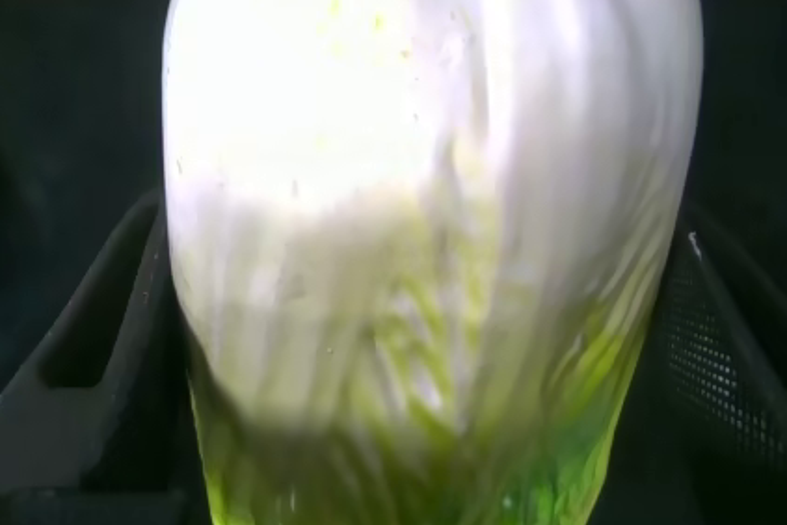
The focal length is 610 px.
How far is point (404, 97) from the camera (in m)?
0.074
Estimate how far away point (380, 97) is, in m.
0.074
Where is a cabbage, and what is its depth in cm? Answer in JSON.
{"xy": [430, 207], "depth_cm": 7.5}
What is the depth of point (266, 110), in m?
0.076
